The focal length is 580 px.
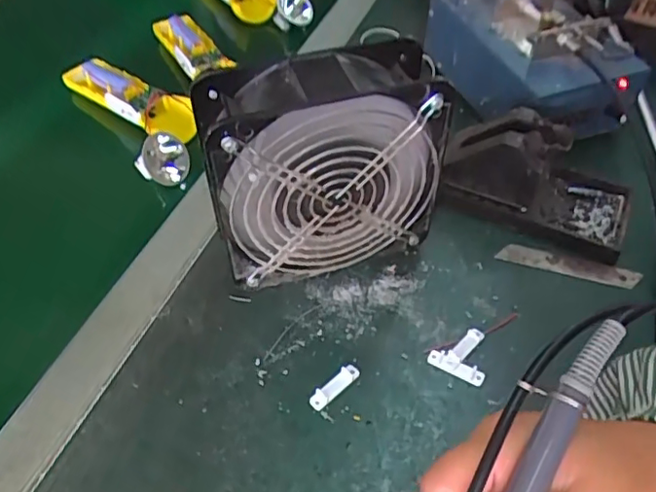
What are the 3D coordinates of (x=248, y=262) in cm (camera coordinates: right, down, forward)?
(-5.4, 1.1, 39.2)

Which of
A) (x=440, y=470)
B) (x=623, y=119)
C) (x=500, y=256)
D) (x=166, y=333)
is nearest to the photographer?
(x=440, y=470)

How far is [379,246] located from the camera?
424 millimetres

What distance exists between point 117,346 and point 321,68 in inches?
8.86

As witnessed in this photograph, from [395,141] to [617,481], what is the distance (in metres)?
0.211

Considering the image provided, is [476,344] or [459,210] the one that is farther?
[459,210]

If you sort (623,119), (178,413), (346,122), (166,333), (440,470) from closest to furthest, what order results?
1. (440,470)
2. (346,122)
3. (178,413)
4. (166,333)
5. (623,119)

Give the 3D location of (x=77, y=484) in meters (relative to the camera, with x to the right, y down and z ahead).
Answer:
(-0.142, 0.135, 0.327)

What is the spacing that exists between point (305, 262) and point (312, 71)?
0.134 meters

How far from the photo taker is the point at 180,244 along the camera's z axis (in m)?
0.447

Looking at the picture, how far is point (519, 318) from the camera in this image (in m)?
0.401

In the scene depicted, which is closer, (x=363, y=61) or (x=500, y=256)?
(x=363, y=61)

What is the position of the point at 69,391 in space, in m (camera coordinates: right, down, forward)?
(-0.164, 0.092, 0.367)

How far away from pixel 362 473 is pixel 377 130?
0.199m

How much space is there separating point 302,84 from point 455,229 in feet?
0.631

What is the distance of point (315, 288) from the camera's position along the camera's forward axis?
41.8 cm

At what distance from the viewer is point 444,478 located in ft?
0.737

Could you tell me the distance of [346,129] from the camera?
0.328m

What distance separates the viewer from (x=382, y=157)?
0.353 metres

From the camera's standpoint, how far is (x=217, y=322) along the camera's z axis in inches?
15.66

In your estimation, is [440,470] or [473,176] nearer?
[440,470]

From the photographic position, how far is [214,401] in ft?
1.187

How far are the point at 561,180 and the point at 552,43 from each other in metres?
0.117
